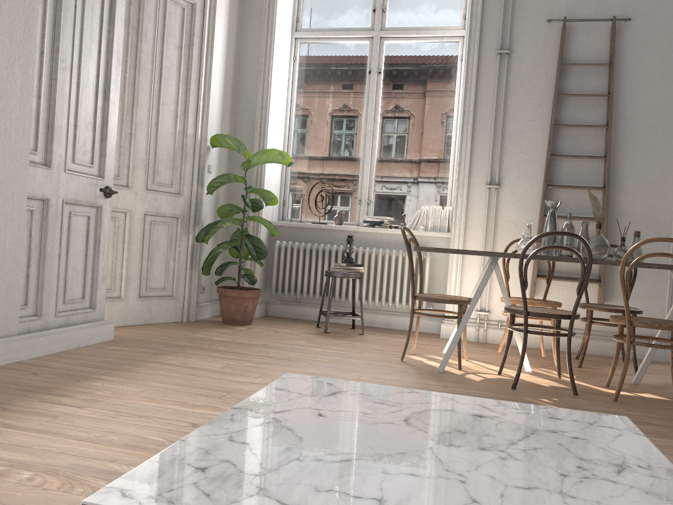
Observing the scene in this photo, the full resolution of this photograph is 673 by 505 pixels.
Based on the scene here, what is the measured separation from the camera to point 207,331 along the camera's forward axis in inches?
181

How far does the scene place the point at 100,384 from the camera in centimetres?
278

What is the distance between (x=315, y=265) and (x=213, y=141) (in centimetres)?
148

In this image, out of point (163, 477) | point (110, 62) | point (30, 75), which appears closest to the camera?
point (163, 477)

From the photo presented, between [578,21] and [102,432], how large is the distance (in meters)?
4.74

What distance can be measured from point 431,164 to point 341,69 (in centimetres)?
134

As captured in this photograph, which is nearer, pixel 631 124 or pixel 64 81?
pixel 64 81

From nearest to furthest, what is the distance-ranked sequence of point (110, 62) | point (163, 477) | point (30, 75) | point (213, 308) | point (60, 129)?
point (163, 477) < point (30, 75) < point (60, 129) < point (110, 62) < point (213, 308)

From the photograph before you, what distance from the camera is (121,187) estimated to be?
14.5ft

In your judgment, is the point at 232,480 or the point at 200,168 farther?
the point at 200,168

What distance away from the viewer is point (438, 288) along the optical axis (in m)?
5.45

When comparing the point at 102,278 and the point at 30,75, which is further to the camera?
the point at 102,278

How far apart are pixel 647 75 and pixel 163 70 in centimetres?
394

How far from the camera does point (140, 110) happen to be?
4.49 metres

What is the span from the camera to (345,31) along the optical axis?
585 centimetres

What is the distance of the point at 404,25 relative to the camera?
5.75 m

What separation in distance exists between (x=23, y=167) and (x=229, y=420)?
8.44 feet

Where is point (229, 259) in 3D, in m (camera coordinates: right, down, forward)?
(-1.03, 0.02, 5.64)

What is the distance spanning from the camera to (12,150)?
301 cm

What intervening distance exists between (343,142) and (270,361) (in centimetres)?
296

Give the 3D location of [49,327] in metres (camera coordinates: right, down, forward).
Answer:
(-1.68, 0.41, 3.41)

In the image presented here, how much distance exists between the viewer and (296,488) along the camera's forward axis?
0.84 m

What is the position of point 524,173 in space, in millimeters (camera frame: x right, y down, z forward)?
(1618, -718, 5008)
